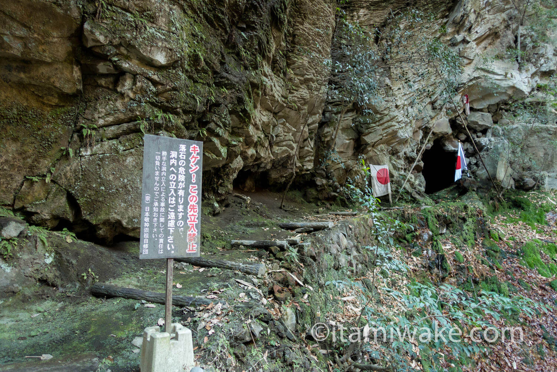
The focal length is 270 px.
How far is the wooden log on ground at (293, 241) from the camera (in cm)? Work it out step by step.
Endpoints: (285, 240), (301, 238)
Real size: about 32.2 cm
Apparent size = sqrt((301 - 285)^2 + (240 - 238)^2) = 16 px
Distance = focal length * real size / apparent size = 270 * 32.2 / 16 = 543.4 cm
